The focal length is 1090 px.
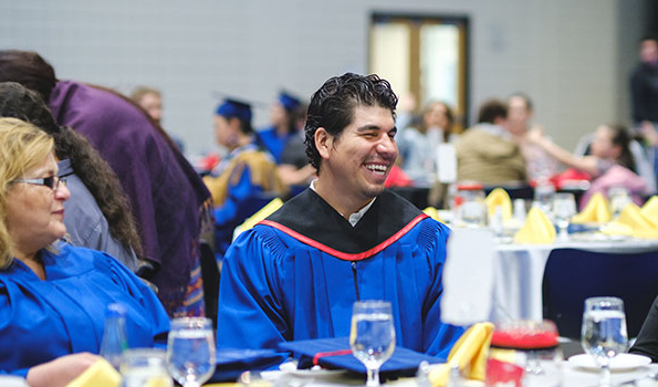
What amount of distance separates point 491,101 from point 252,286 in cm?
611

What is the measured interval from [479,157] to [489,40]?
6007mm

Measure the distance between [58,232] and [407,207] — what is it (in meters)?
0.92

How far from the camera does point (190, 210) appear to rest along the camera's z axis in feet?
13.6

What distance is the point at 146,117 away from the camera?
4095 millimetres

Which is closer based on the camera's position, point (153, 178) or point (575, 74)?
point (153, 178)

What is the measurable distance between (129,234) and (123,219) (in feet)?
0.17

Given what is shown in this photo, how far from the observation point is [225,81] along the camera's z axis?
42.4ft

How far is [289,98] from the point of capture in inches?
424

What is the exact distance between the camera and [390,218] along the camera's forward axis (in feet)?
9.47

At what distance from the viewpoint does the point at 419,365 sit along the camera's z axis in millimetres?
2184

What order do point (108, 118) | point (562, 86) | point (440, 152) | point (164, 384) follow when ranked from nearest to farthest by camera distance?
1. point (164, 384)
2. point (108, 118)
3. point (440, 152)
4. point (562, 86)

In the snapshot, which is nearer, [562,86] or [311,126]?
[311,126]

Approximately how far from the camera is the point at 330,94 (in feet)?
9.68

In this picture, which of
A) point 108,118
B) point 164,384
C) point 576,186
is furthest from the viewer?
point 576,186

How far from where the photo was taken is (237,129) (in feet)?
28.7

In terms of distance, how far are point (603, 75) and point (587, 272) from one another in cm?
1136

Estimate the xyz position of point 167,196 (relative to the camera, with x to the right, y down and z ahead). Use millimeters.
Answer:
(-599, 11, 4095)

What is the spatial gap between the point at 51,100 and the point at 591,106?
1169 centimetres

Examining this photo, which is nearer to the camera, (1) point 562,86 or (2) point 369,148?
(2) point 369,148

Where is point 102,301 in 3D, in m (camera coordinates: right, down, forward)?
(-0.55, 0.26, 2.70)

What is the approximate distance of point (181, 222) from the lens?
4110 mm

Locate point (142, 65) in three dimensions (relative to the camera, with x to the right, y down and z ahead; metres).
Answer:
(-2.11, -1.44, 12.50)
